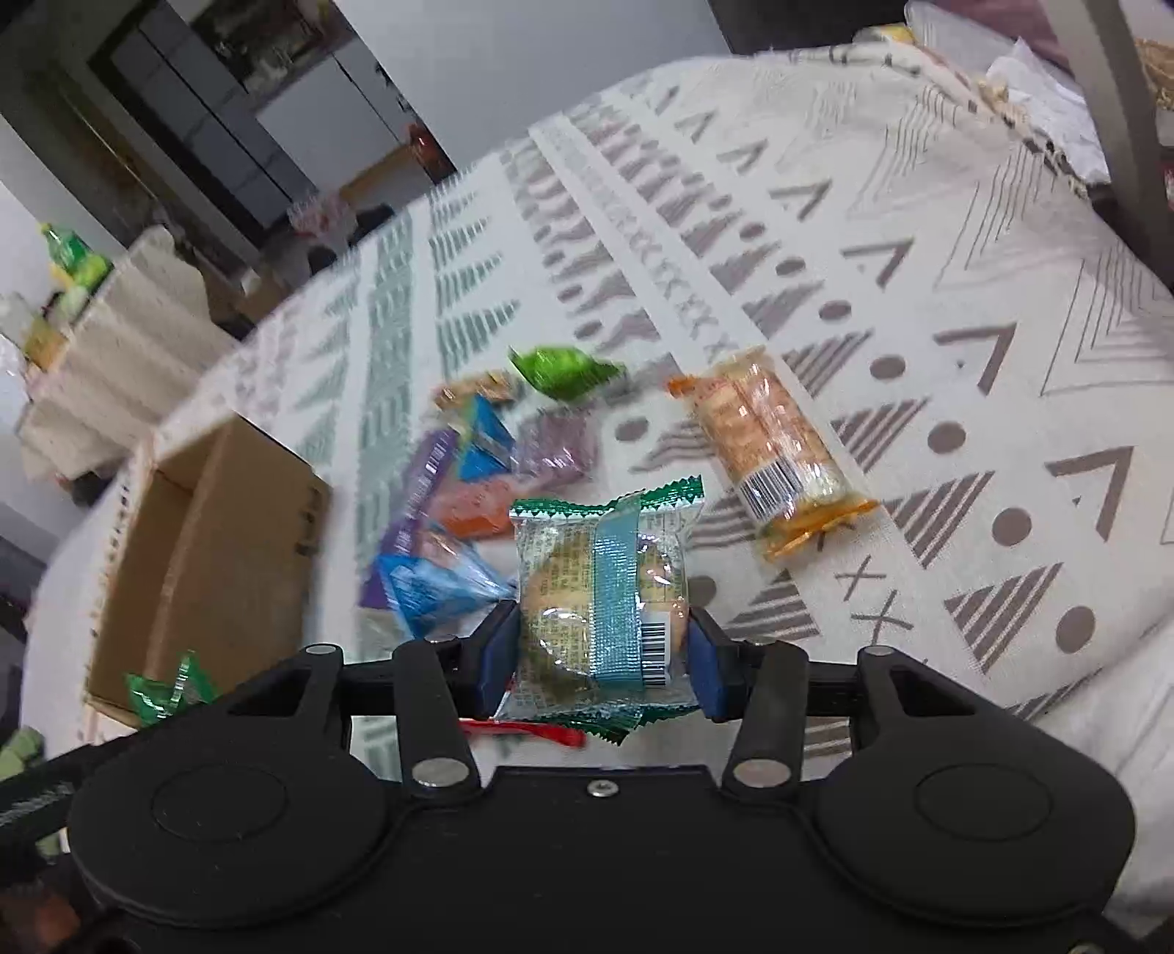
Q1. Depth of the box at (226, 528) from the viewer? I need it in inches.
A1. 10.3 inches

Q2. I'm about to grab the green foil sweet at (560, 372). How wide is it? I need it in inches.
A2. 1.1 inches

Q3. Next: overall length of the green foil sweet at (560, 372). I need it in inches.
A3. 2.1 inches

